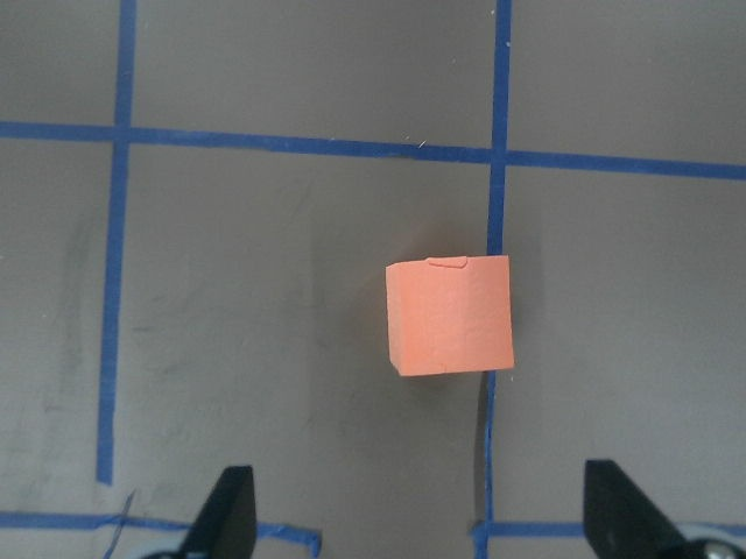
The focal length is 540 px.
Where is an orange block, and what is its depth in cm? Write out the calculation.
Position in the image: (449, 303)
Edges: (446, 258), (452, 372)
Span in the image = sqrt((452 - 446)^2 + (372 - 258)^2) = 114 px
Physical span ≈ 6.0 cm
Depth = focal length * physical span / span in the image = 540 * 6.0 / 114 = 28.4 cm
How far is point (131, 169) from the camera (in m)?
0.329
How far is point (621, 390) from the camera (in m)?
0.351
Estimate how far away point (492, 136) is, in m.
0.343
